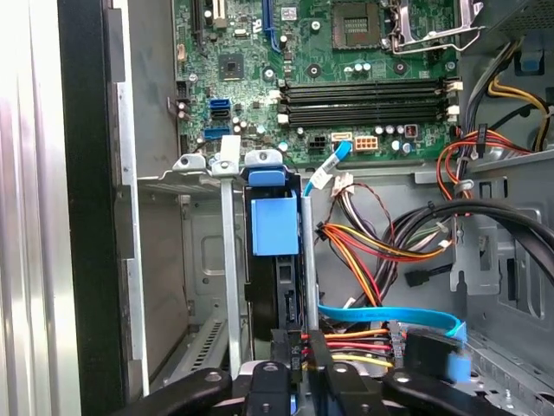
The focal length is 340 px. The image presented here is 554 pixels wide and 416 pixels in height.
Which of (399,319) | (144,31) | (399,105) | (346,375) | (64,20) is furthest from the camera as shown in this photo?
(399,105)

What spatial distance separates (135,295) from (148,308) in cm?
6.7

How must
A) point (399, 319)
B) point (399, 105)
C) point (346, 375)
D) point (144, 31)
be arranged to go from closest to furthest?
point (346, 375) → point (399, 319) → point (144, 31) → point (399, 105)

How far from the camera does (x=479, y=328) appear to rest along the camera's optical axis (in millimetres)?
285

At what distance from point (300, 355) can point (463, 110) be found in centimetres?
26.4

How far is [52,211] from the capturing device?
315 millimetres

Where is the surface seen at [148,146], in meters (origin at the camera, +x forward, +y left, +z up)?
(0.234, 0.088, 0.045)

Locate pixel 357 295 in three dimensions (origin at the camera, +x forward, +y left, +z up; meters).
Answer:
(0.311, -0.073, -0.075)

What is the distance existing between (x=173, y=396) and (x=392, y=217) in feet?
0.840

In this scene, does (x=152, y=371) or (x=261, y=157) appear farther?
(x=152, y=371)

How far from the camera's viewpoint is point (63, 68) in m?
0.140

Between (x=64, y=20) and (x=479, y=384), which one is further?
(x=479, y=384)

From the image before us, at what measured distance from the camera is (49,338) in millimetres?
317

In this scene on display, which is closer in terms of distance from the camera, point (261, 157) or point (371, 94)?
point (261, 157)

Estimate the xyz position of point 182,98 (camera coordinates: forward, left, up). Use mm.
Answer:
(285, 79, 95)

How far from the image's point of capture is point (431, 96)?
28.9cm

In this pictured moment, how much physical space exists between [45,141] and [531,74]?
0.448m

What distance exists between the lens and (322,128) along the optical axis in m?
0.294

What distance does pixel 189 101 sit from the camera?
292 millimetres

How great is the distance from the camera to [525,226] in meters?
0.210

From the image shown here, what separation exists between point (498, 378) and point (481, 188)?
143mm

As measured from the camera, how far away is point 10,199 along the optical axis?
31.5cm

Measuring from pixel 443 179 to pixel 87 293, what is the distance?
0.904ft
